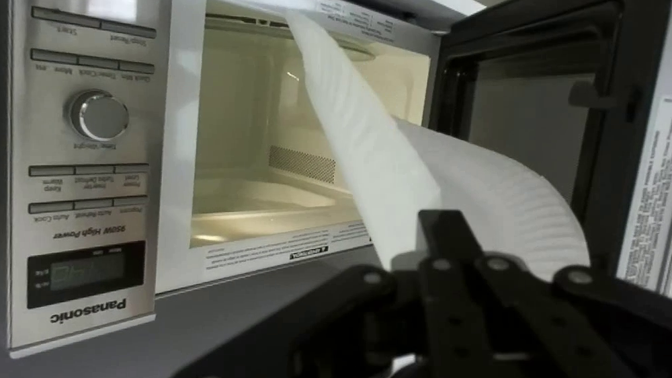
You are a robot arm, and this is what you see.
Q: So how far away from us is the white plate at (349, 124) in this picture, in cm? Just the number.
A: 20.4
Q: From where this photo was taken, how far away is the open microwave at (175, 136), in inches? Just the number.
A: 14.2
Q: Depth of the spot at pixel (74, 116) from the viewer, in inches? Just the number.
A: 10.7
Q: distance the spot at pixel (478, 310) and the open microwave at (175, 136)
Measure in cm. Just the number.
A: 30.6
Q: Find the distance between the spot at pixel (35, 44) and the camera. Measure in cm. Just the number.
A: 25.6
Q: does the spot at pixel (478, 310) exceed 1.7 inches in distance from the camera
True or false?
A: true
